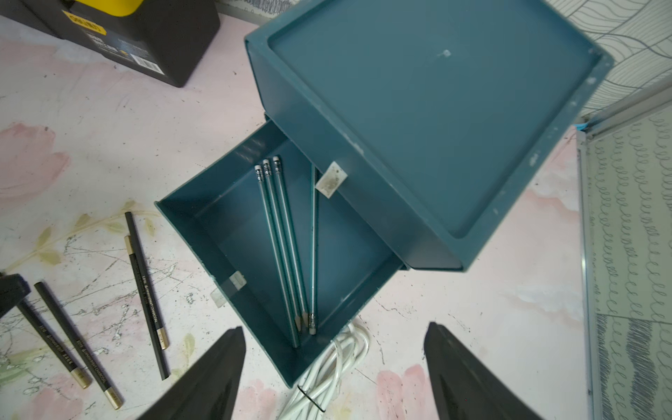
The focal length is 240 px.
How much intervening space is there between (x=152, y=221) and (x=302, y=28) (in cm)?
31.7

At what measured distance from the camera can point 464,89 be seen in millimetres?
158

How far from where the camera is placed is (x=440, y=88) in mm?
157

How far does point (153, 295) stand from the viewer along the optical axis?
0.304m

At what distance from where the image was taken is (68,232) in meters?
0.313

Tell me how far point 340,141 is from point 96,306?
0.373 m

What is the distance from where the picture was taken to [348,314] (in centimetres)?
22.0

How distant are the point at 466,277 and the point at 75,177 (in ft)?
1.917

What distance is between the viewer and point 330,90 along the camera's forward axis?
147 mm

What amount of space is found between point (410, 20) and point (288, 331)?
10.98 inches

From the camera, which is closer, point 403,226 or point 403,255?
point 403,226

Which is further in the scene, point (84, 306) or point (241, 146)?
point (84, 306)

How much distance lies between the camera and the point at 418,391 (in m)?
0.314

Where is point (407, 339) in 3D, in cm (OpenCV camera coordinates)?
(10.5, 17.4, 32.8)

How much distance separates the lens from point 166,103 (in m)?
0.372

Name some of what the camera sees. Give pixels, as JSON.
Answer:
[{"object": "drawer", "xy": [203, 236]}]

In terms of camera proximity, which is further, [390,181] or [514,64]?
[514,64]

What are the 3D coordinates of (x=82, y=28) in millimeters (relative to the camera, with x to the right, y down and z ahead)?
(-341, -224, 318)
